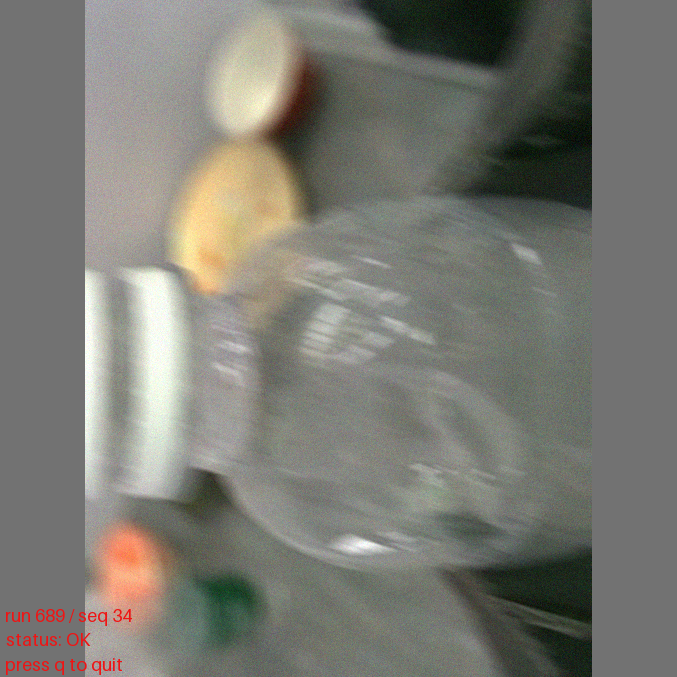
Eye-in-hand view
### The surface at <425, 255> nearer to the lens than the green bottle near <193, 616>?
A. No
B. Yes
B.

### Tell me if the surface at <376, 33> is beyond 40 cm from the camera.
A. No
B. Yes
B.

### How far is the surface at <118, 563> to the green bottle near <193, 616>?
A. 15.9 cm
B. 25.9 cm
B.

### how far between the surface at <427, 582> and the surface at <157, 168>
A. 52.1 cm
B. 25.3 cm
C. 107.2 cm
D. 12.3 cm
A.

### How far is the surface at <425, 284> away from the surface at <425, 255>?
0.5 cm.

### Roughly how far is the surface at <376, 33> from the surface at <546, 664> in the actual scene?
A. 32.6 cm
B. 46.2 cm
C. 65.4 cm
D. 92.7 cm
C.

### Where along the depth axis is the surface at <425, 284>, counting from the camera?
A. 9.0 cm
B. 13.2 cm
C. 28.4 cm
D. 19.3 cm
A.

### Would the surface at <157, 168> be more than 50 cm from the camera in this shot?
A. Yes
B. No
A.

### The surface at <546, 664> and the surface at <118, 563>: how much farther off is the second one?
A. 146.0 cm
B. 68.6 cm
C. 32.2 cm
B.

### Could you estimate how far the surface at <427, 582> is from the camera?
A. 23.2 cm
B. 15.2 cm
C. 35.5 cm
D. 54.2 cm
D.

